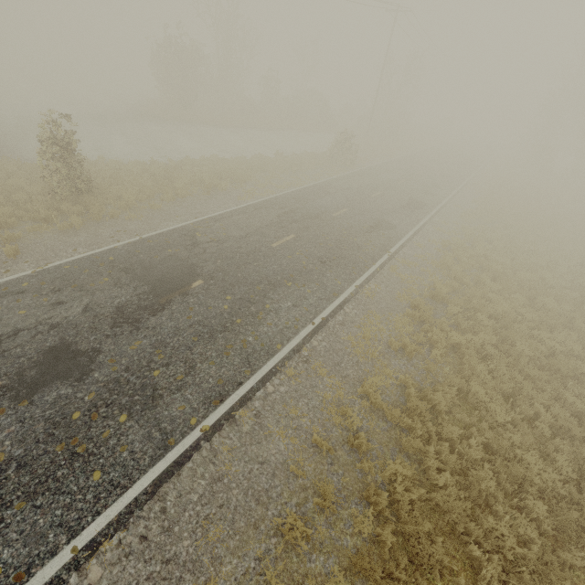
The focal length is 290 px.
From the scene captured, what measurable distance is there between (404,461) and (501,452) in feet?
8.98

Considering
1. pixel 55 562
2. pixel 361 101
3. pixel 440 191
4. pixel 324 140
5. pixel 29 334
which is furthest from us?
pixel 361 101

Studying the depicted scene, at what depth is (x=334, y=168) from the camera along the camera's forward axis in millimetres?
23141

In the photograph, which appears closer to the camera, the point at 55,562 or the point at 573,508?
the point at 55,562

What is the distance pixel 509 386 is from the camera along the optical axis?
814cm

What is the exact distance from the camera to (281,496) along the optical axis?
540 centimetres

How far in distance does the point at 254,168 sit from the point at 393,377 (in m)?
16.3

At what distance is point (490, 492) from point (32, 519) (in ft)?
27.3

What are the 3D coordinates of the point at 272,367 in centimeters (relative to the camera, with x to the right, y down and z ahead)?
(-50, 192, 743)

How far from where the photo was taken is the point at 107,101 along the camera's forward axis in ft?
99.7

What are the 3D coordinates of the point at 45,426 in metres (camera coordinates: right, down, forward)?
(-4.57, 2.48, 5.41)

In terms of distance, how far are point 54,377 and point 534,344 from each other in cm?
1322

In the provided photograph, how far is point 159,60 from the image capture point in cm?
2911

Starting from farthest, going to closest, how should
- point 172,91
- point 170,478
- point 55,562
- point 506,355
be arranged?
point 172,91 > point 506,355 > point 170,478 > point 55,562

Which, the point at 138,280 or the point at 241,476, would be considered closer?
the point at 241,476

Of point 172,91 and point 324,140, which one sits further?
point 324,140

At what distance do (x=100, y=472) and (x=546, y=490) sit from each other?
9.19 metres

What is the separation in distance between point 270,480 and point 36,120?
28891mm

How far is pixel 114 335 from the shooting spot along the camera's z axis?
7211 mm

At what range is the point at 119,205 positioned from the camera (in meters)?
12.7

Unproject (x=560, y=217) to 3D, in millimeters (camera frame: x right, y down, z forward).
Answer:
(21640, -6083, 23594)
